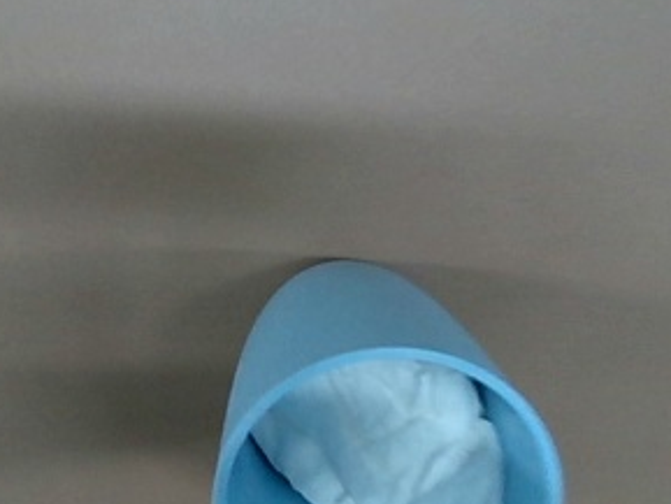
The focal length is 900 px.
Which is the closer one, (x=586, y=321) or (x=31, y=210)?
(x=31, y=210)

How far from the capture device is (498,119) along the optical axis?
28.7 centimetres

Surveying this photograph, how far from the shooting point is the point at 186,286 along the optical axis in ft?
0.958

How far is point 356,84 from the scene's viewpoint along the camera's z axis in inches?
10.99

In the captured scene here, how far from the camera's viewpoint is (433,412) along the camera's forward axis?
0.248 meters

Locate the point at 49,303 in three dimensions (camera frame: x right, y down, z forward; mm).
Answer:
(-94, 17, 289)

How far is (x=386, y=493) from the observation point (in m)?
0.250

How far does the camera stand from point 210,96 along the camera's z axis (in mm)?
275

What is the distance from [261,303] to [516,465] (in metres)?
0.101

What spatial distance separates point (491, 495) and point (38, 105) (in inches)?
6.83

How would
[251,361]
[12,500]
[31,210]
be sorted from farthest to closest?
[12,500]
[31,210]
[251,361]

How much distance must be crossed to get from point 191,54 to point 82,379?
115mm

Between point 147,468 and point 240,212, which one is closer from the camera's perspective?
point 240,212

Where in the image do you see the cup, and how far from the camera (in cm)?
(379, 458), 25.0 cm

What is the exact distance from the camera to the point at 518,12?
0.278 m

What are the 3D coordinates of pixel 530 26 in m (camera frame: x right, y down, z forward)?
(0.058, -0.069, 0.280)

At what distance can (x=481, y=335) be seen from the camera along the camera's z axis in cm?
30.8

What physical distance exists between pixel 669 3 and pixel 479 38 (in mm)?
58
